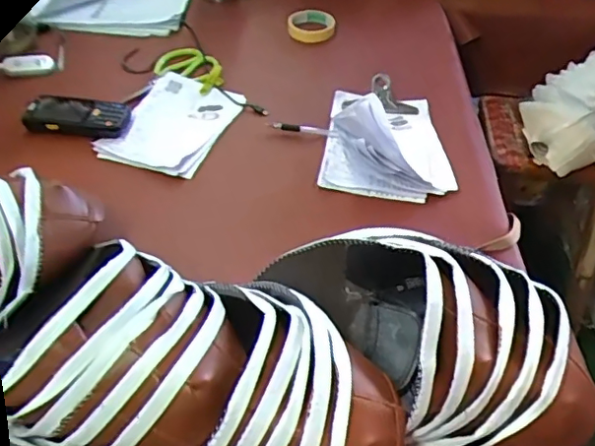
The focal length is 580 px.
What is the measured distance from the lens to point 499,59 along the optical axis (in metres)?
1.234

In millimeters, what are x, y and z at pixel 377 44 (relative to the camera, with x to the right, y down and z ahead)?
(163, -363, 1171)

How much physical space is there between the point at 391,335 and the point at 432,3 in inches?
33.91

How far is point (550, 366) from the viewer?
0.493 metres

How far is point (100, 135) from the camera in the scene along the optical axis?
2.872ft

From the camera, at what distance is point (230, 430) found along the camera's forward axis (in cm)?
44.8

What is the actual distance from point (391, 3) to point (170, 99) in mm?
508

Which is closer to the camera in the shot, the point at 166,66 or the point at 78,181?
the point at 78,181

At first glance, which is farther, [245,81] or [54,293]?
[245,81]

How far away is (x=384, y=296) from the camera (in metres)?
0.571

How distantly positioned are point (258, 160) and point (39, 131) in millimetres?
348

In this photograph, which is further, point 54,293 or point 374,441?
point 54,293

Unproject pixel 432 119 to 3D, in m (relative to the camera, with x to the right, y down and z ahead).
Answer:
(0.211, -0.161, 0.898)

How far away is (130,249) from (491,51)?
3.131ft

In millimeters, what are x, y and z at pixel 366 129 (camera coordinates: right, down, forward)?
(92, -124, 763)

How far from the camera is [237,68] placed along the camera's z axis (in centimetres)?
120.3

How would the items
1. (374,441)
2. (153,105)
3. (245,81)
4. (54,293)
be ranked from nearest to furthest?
(374,441), (54,293), (153,105), (245,81)

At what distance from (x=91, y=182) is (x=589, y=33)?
42.58 inches

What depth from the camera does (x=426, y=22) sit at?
117.3 centimetres

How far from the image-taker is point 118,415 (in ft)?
1.535

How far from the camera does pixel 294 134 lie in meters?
0.876

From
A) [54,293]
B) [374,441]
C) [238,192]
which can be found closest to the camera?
[374,441]

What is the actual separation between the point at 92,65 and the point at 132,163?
33.5 centimetres
